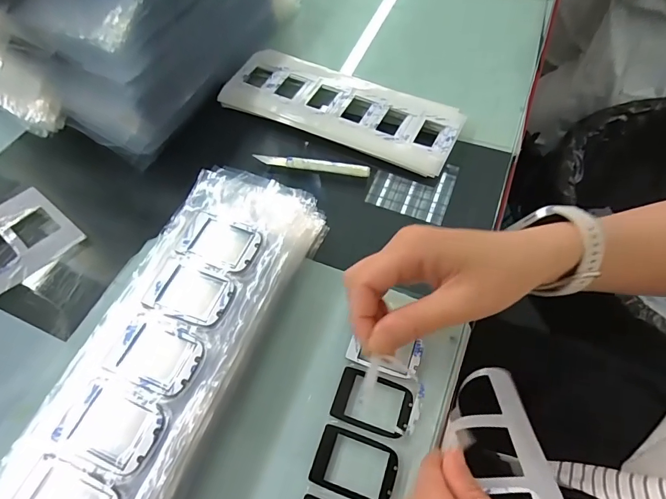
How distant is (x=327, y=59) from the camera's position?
0.589 m

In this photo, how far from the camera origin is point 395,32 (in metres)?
0.647

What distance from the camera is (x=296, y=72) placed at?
1.456ft

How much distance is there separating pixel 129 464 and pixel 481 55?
69.9 cm

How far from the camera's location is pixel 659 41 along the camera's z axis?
795mm

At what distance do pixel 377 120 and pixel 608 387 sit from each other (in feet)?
1.185

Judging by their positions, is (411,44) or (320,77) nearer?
(320,77)

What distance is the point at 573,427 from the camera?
403mm

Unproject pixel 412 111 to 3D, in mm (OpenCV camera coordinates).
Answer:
(78, -137, 414)

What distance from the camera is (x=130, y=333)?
25.0 cm

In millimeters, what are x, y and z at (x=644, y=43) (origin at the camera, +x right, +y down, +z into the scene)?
(595, -394, 800)

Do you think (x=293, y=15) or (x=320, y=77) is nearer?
(x=320, y=77)

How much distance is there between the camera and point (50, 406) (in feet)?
0.755

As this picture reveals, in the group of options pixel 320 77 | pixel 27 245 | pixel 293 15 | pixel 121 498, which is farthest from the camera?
pixel 293 15

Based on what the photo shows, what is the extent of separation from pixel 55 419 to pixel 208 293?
103 mm

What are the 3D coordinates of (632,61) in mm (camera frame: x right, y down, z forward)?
(582, -366, 816)

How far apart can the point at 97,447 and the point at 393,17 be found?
63.4 cm

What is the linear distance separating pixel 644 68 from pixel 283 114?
0.797 m

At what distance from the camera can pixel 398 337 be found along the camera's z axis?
0.237 meters

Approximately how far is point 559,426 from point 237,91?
46.3 centimetres

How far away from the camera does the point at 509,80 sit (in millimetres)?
708

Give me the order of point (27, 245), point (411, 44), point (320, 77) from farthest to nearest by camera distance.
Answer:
point (411, 44) > point (320, 77) > point (27, 245)

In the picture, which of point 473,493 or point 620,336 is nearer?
point 473,493
